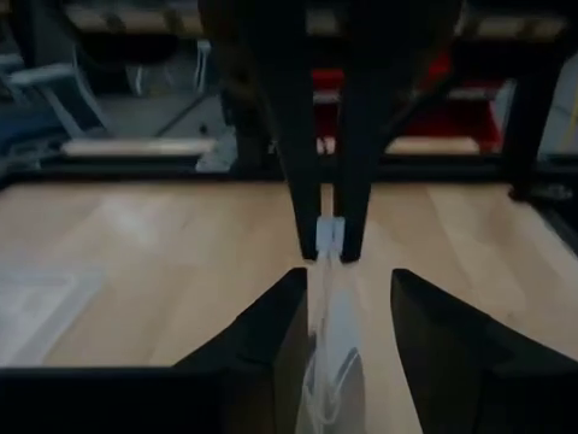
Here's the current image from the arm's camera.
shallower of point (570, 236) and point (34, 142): Point (570, 236)
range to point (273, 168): 55.1 cm
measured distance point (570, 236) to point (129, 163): 59.0 cm
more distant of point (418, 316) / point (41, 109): Point (41, 109)
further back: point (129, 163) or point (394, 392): Point (129, 163)
